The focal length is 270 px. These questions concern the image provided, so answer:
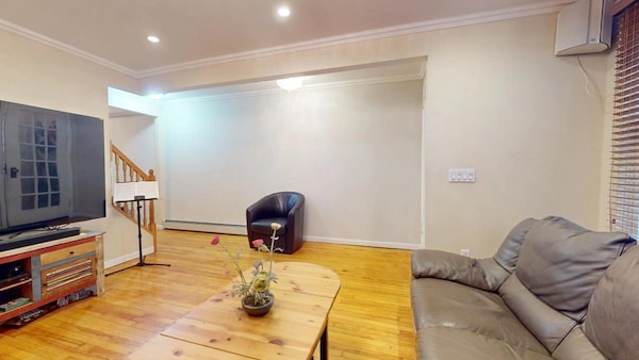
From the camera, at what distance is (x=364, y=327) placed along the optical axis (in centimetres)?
213

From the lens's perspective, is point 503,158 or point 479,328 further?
point 503,158

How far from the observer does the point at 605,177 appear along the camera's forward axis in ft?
7.29

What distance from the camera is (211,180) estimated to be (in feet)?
16.9

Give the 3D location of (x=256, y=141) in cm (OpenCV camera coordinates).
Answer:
(-116, -71, 482)

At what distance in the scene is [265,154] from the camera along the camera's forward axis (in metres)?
4.77

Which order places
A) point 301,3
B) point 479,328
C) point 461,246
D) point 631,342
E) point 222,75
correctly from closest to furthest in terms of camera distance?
point 631,342 → point 479,328 → point 301,3 → point 461,246 → point 222,75

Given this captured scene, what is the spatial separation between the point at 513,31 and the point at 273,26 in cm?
215

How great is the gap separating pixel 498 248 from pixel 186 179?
17.0 ft

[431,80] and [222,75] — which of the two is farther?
[222,75]

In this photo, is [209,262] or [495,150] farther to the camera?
[209,262]

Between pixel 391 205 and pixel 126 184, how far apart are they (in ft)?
11.9

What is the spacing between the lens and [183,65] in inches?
133

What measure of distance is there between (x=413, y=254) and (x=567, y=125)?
171cm

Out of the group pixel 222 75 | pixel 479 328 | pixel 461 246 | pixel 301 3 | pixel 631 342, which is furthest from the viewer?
pixel 222 75

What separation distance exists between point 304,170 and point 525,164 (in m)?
3.01

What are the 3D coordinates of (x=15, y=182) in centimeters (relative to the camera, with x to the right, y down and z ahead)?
(-252, 2, 216)

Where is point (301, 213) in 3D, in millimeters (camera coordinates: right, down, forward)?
(-283, 526, 4196)

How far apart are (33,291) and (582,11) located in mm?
4884

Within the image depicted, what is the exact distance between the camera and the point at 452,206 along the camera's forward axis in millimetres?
2578

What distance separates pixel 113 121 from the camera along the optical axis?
524cm

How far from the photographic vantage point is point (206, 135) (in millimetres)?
5118

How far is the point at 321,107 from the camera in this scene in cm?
442
